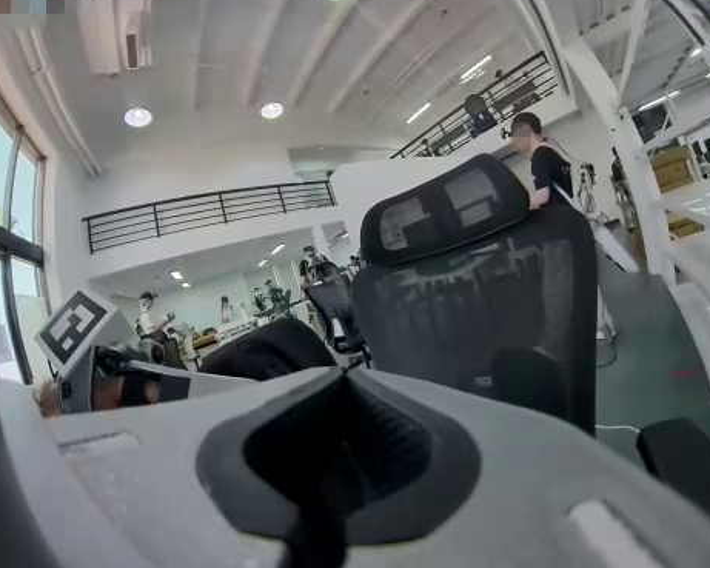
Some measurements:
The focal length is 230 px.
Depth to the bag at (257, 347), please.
0.18 m.
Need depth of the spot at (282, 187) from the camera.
5.10 m.
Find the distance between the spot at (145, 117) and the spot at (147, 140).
1.00 m.
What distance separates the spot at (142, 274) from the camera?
3.96 m.
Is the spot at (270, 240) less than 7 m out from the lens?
Yes.
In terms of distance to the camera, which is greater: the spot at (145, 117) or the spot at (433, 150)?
The spot at (433, 150).
